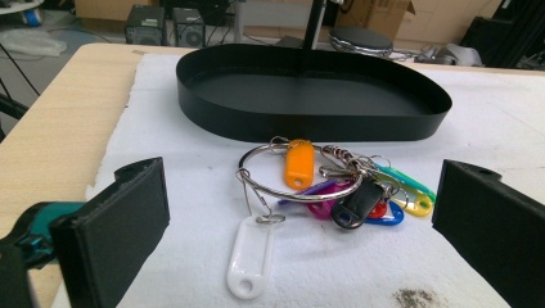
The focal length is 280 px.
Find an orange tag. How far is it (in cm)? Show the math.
Position in the image: (297, 171)
Edge pixels: (285, 164), (312, 164)
Apparent size = 312 − 285 = 27 px
Actual size ≈ 2.1 cm
Depth = focal length × actual size ÷ apparent size = 280 × 2.1 ÷ 27 = 21.8 cm
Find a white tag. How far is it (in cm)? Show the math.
Position in the image: (248, 271)
Edge pixels: (232, 254), (270, 262)
Apparent size = √((270 − 232)² + (262 − 254)²) = 39 px
Actual size ≈ 2.2 cm
Depth = focal length × actual size ÷ apparent size = 280 × 2.2 ÷ 39 = 15.8 cm
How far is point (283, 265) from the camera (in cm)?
15.9
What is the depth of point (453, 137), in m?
0.300
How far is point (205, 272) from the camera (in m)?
0.149
